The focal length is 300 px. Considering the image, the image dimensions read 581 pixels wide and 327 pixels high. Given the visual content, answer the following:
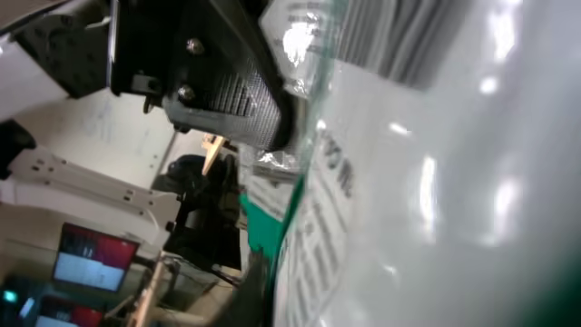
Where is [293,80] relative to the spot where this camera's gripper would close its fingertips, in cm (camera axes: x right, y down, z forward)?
(0.2, -6.1, 0.0)

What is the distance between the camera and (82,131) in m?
2.664

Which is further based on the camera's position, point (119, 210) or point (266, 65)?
point (119, 210)

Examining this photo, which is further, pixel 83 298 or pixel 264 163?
pixel 83 298

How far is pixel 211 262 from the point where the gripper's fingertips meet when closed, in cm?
36.2

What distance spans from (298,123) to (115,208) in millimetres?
360

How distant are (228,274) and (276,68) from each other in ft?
1.309

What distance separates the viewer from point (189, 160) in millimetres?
2621

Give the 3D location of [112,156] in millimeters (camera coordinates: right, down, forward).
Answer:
(-1647, -56, 2745)

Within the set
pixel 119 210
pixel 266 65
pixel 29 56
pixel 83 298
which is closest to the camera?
pixel 266 65

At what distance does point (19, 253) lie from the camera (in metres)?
2.521

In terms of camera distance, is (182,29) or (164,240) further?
(164,240)

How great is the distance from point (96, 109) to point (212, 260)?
2.846 meters

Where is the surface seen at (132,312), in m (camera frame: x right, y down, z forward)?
(-0.835, 0.806, 1.575)

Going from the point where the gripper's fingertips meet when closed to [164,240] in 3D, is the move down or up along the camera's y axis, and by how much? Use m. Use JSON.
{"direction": "down", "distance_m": 0.069}

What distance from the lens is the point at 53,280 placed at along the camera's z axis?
4.928 ft

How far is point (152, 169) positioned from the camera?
9.341 feet

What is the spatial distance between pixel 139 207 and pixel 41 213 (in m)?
2.828

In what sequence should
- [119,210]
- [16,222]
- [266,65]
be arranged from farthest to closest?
[16,222] > [119,210] > [266,65]

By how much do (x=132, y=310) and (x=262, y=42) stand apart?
191.1 centimetres

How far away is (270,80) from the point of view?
0.325 feet

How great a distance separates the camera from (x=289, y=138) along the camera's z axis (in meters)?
0.099

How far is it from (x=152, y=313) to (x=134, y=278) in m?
0.368

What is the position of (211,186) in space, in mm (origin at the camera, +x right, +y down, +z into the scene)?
(-627, 199, 2440)

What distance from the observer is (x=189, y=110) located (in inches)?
5.35

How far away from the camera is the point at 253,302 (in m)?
0.065
